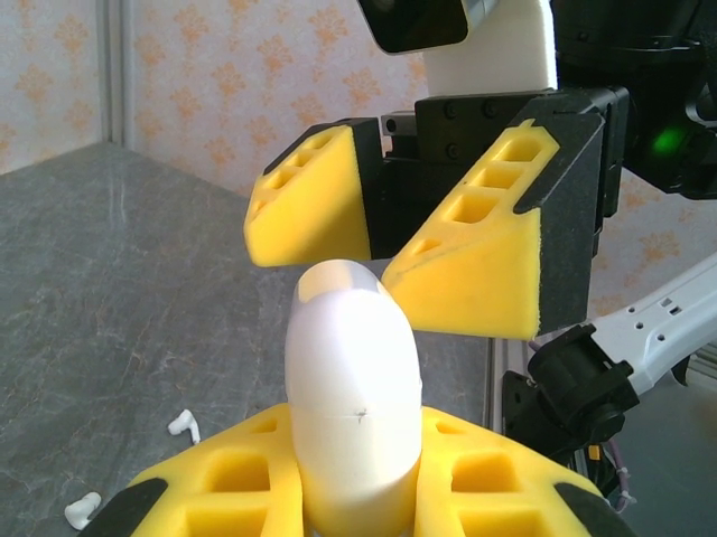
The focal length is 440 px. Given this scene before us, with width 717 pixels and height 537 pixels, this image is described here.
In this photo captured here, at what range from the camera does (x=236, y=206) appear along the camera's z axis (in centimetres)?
70.6

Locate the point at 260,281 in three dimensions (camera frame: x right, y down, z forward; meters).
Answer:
(-0.121, 0.015, 0.574)

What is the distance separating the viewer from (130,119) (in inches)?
30.81

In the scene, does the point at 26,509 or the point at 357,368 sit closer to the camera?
the point at 357,368

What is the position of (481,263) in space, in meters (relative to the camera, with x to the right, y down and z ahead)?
(0.029, -0.001, 0.099)

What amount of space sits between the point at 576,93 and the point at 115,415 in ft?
1.342

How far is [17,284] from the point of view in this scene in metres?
0.459

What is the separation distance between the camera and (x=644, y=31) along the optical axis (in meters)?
0.175

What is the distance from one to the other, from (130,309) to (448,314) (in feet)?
1.498

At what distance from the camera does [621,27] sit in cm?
17.6

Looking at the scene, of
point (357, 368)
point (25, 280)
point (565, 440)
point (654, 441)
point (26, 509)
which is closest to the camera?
point (357, 368)

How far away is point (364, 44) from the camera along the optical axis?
2.033 ft

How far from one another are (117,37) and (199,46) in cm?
13.6

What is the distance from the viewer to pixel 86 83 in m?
0.707

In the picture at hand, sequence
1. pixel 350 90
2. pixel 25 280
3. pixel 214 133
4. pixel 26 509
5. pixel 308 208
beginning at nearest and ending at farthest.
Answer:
1. pixel 308 208
2. pixel 26 509
3. pixel 25 280
4. pixel 350 90
5. pixel 214 133

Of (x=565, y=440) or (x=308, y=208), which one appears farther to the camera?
(x=565, y=440)

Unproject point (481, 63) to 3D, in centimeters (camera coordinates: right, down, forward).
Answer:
(4.5, -7.3, 15.4)

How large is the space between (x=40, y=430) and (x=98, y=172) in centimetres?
44.5

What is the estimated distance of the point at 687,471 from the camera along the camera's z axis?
52.0cm

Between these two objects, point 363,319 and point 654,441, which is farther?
point 654,441

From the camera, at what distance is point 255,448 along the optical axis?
7.0 cm

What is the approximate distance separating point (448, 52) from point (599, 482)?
0.491m

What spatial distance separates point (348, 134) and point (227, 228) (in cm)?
51.5
